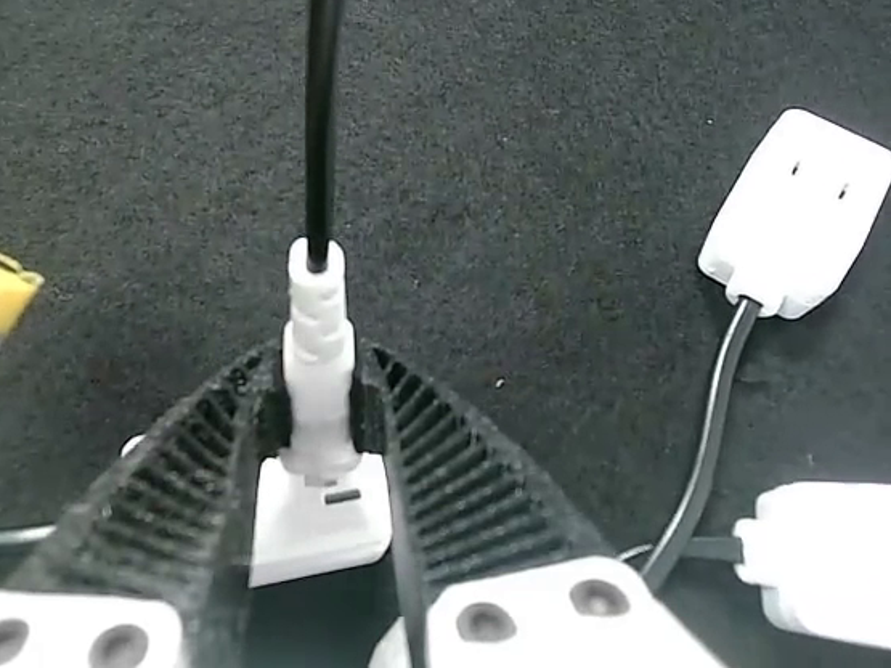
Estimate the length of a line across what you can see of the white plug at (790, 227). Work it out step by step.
Actual size ~ 4.5 cm
Endpoints: (752, 297), (846, 130)
Apparent size = sqrt((846 - 752)**2 + (297 - 130)**2) = 192 px
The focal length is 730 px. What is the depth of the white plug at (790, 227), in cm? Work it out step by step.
Distance = focal length * actual size / apparent size = 730 * 4.5 / 192 = 17.1 cm
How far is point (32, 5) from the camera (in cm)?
21.1
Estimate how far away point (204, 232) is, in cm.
17.8
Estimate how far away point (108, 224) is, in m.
0.179
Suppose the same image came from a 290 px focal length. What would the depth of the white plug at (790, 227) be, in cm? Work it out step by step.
Distance = focal length * actual size / apparent size = 290 * 4.5 / 192 = 6.8 cm
